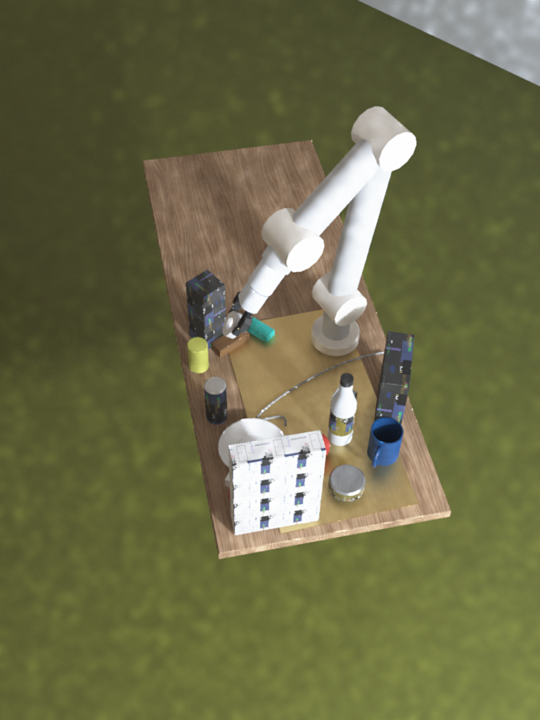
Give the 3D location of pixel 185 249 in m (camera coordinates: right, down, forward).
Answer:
(-0.242, -0.317, 2.693)

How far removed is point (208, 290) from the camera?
90.90 inches

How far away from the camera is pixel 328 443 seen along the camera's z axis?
2219 millimetres

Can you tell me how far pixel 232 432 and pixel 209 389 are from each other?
0.442 feet

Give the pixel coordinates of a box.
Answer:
(276, 481)

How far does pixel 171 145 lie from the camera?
434.9 cm

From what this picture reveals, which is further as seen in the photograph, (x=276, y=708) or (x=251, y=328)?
(x=276, y=708)

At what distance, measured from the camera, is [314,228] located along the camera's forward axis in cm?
202.5

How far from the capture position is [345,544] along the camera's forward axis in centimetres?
307.3

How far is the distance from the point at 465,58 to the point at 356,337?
2.923 metres

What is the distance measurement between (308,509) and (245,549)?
0.169m

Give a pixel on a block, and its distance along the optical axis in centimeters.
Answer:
(228,344), 243.4 centimeters

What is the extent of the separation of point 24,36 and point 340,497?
12.120ft

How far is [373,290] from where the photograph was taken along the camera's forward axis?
12.434ft

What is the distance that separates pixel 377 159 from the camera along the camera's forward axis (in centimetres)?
198.8

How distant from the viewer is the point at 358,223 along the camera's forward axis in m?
2.150

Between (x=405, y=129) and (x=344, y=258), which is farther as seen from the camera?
(x=344, y=258)

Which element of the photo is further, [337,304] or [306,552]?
[306,552]

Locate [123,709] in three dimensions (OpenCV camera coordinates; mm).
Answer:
(-428, 1022, 2728)
